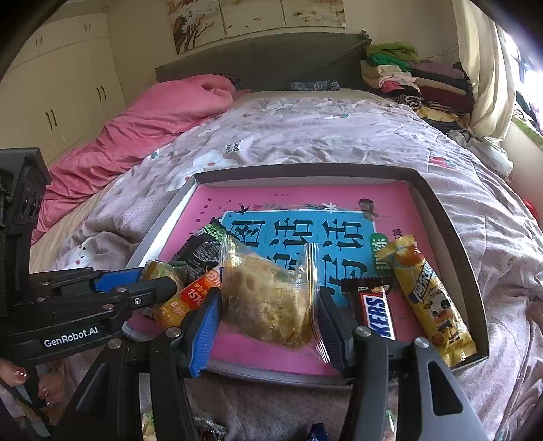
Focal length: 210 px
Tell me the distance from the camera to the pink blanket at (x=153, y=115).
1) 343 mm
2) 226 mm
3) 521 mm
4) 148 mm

3

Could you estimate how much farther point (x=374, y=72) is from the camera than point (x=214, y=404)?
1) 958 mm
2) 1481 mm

1

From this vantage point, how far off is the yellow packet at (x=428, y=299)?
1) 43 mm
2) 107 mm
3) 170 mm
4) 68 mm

2

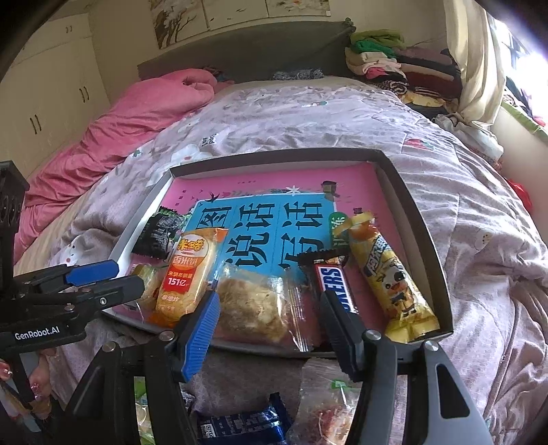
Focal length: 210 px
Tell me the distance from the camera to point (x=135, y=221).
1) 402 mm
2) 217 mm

2

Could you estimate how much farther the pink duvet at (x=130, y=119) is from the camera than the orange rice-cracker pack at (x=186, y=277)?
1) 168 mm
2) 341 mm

2

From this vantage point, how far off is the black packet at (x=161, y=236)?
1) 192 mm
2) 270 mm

1

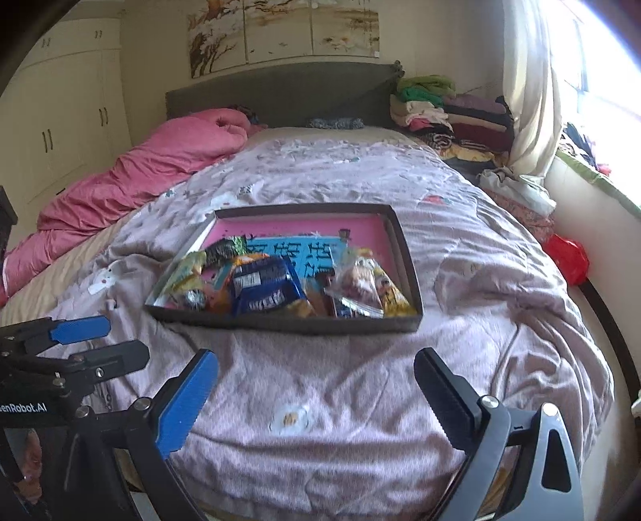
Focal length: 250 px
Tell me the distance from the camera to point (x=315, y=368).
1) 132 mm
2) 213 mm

2

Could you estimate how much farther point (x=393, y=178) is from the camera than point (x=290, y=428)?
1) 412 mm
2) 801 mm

1

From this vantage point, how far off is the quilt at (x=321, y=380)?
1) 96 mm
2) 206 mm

2

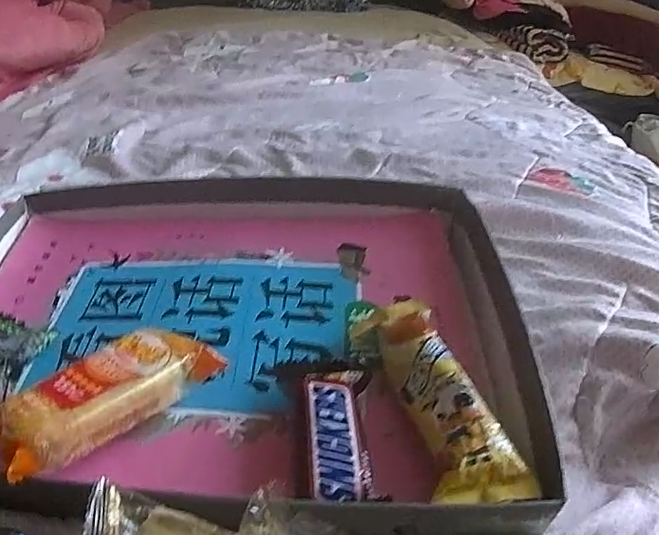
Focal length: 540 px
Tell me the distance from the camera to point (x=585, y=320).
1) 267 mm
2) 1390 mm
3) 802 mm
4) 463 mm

1

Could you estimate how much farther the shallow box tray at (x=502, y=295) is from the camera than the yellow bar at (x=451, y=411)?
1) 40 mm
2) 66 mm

2

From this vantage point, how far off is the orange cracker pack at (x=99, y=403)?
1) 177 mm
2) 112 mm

1

